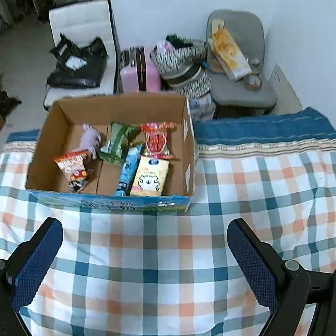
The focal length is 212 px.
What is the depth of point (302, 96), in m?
0.78
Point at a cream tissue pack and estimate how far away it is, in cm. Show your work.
Position in the image: (150, 176)
Opposite edges: (135, 174), (164, 183)
Span in pixels = sqrt((164 - 135)**2 + (183 - 174)**2) = 30 px
Physical span ~ 6.2 cm
Depth = focal length * physical span / span in pixels = 212 * 6.2 / 30 = 43.8 cm
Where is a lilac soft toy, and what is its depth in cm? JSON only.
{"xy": [91, 139], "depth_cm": 49.7}
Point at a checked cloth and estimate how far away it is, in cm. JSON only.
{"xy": [146, 271], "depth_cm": 37.8}
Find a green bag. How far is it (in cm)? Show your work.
Position in the image: (120, 142)
Opposite edges: (109, 162), (126, 125)
Span in pixels = sqrt((126 - 109)**2 + (162 - 125)**2) = 41 px
Physical span ~ 10.0 cm
Depth = focal length * physical span / span in pixels = 212 * 10.0 / 41 = 51.7 cm
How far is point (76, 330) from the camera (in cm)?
30.3
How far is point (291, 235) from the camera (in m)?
0.38
